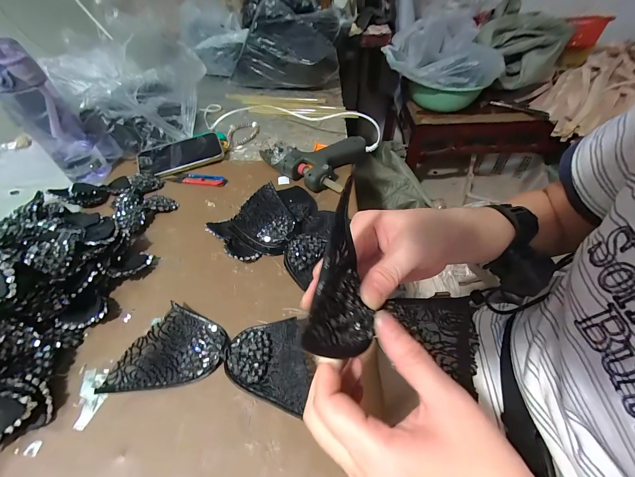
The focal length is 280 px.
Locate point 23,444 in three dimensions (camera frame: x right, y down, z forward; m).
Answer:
(-0.277, 0.193, 0.263)

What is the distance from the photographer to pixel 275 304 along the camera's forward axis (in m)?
0.353

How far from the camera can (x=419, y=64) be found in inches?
37.91

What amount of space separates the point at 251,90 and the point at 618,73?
1453 millimetres

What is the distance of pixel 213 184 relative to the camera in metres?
0.506

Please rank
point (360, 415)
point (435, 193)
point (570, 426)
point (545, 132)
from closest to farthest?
point (360, 415) → point (570, 426) → point (545, 132) → point (435, 193)

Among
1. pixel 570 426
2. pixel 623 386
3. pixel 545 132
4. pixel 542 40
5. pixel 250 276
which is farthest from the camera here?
pixel 545 132

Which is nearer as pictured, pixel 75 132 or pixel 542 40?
pixel 75 132

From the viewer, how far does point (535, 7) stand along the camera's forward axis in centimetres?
108.3

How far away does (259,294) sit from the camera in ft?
1.191

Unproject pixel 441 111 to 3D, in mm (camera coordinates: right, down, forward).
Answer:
(497, -506, 1116)

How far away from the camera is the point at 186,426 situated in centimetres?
27.1

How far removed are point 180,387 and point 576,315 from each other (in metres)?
0.373

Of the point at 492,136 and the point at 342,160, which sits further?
the point at 492,136

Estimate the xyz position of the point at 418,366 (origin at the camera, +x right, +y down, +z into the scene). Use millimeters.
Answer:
(58, 73, 160)

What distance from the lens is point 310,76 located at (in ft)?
2.415

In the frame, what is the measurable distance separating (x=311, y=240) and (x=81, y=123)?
1.547ft

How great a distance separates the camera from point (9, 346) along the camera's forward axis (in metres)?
0.282

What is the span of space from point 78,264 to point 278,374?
0.900 ft

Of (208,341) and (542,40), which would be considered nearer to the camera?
(208,341)

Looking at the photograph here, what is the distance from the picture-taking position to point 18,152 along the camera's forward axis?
2.003 ft

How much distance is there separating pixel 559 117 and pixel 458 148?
0.359 metres

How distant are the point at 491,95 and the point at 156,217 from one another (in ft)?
4.379
